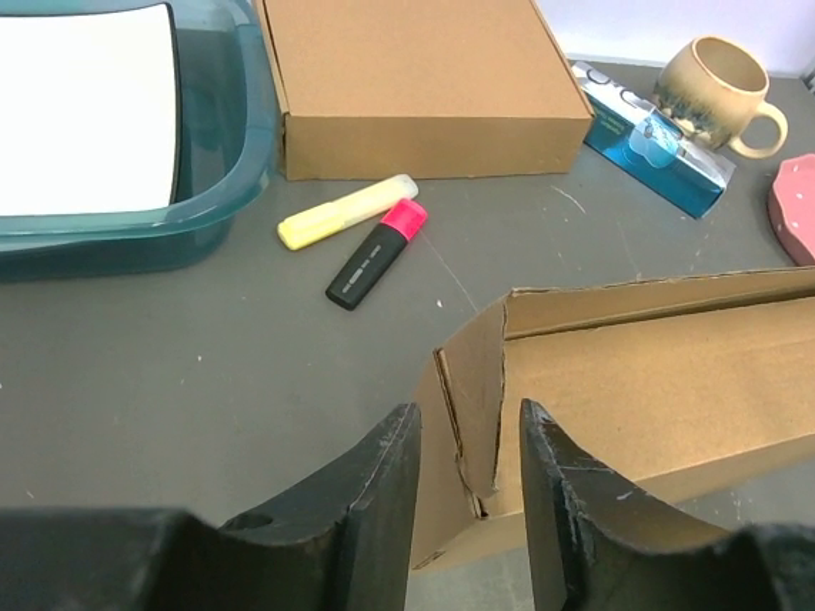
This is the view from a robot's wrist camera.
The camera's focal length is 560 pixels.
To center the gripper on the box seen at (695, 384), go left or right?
right
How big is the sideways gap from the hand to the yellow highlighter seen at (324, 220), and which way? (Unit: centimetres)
left: 10.6 cm
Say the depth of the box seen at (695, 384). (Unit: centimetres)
~21.6 cm
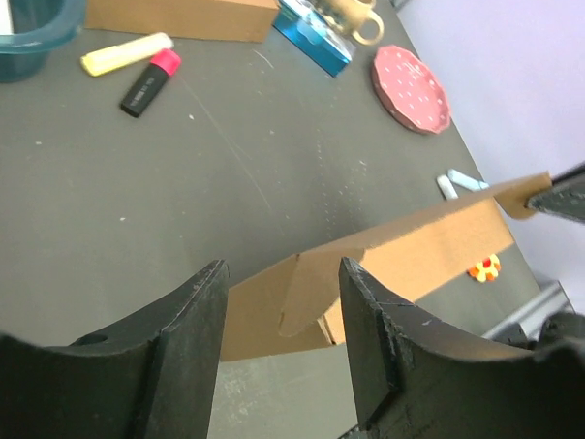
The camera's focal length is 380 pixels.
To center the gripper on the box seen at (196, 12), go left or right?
left
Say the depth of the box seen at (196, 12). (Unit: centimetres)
~47.6 cm
